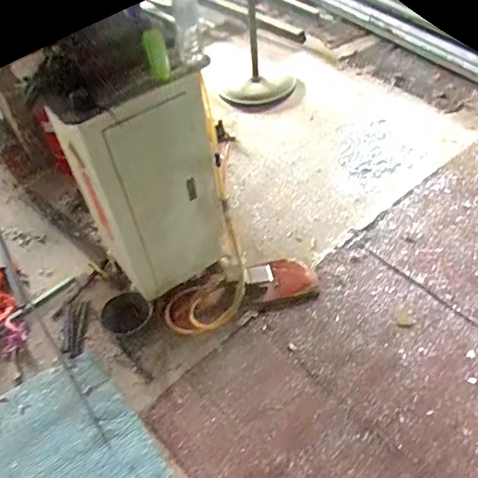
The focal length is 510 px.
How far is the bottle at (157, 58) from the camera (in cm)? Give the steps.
Edge pixels: (149, 29), (164, 82)
Real size: about 12.9 cm
Apparent size = sqrt((164 - 149)^2 + (82 - 29)^2) = 55 px
Depth = focal length * real size / apparent size = 510 * 12.9 / 55 = 119.6 cm
